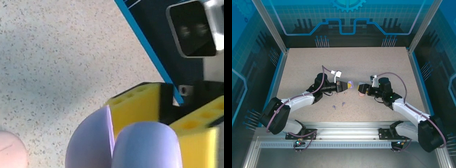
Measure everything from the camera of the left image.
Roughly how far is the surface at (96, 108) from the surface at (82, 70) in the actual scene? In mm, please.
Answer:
about 62 millimetres
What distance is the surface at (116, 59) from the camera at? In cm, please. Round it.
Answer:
about 53 centimetres
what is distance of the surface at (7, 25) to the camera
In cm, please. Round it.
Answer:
about 36 centimetres
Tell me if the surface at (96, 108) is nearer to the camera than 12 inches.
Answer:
no
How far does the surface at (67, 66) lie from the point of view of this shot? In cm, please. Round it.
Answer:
about 41 centimetres
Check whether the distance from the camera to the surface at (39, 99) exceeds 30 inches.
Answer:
no
